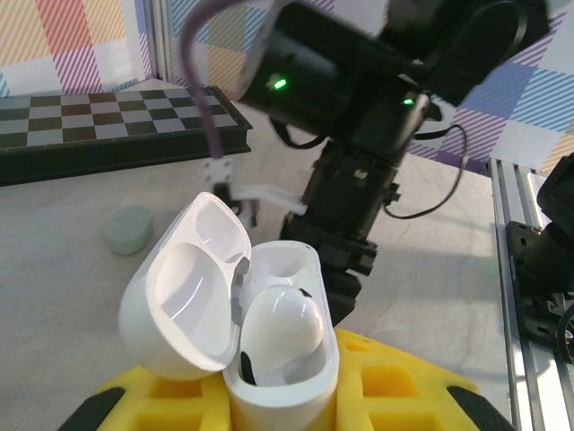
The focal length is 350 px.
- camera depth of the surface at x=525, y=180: 601mm
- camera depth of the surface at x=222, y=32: 739mm
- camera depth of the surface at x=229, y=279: 75mm
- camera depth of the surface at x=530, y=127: 607mm
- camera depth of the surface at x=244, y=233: 100mm
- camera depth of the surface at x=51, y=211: 409mm
